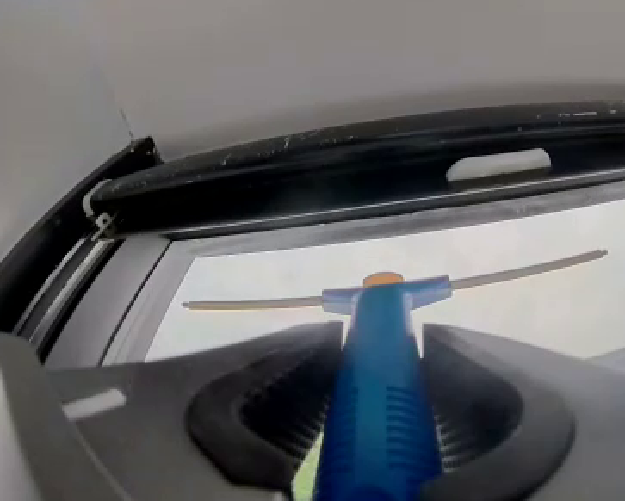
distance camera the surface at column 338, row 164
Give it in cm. 16.9
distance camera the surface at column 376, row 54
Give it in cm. 22.0
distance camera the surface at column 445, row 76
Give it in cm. 21.9
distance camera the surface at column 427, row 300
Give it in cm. 12.5
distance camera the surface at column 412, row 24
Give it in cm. 18.7
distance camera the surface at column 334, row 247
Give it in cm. 24.3
